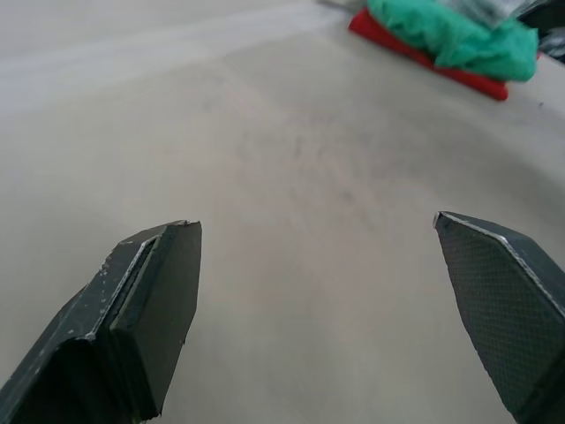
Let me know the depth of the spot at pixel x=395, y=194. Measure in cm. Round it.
around 24 cm
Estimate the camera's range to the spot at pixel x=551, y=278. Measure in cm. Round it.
around 6 cm
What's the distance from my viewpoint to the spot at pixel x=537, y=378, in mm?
around 60 mm
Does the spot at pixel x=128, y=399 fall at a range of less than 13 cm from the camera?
yes
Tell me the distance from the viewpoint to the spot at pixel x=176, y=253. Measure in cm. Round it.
around 8 cm
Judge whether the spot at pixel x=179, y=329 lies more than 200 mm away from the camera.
no
